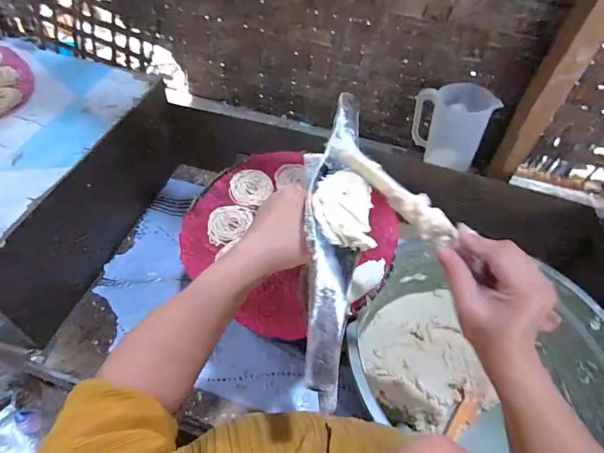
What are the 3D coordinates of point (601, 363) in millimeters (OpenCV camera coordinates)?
(455, 209, 600)

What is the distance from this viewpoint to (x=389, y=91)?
0.875 metres

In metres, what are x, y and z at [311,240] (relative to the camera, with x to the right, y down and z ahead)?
(0.007, 0.011, 0.299)

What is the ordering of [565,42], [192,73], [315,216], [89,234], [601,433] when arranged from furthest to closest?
1. [192,73]
2. [89,234]
3. [565,42]
4. [601,433]
5. [315,216]

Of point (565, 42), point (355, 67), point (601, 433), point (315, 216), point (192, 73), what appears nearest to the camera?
point (315, 216)

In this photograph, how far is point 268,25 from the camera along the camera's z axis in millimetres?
844

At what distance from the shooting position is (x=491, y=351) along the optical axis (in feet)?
1.094

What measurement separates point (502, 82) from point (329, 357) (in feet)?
2.462

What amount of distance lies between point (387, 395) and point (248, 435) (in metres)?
0.321

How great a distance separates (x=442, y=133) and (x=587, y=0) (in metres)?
0.312

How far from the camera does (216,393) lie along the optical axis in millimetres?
647

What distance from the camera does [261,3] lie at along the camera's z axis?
31.93 inches

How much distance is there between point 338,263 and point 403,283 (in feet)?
1.465

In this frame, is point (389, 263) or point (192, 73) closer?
point (389, 263)

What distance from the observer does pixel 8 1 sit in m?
1.019

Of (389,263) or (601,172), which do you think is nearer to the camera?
(389,263)

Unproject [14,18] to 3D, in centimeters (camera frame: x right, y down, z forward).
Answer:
(-78.9, -57.1, 104.6)

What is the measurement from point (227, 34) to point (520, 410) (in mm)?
895

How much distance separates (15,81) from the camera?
753 millimetres

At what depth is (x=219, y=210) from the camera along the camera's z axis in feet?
2.060

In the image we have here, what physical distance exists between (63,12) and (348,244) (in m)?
1.042

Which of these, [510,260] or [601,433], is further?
[601,433]

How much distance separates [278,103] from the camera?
984mm
